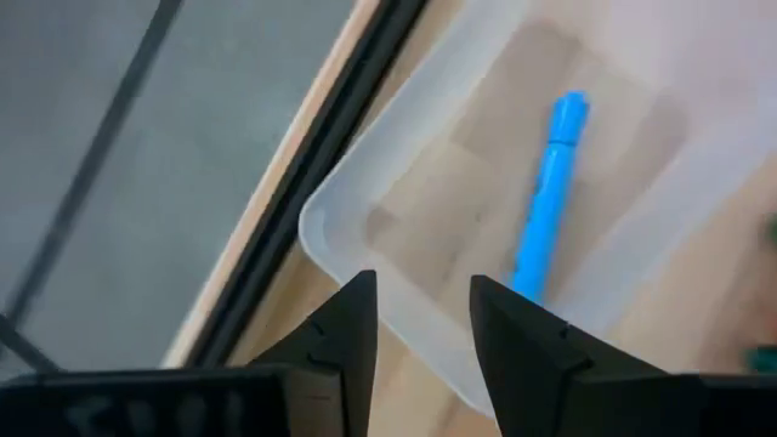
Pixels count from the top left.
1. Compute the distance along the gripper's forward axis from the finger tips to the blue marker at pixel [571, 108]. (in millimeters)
122 mm.
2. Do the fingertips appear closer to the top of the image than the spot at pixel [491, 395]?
Yes.
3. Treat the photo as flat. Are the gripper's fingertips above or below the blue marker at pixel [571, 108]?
Below.
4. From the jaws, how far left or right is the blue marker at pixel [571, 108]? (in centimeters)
Right: 8.6 cm.
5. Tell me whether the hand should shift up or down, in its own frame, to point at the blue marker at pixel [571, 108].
Up.
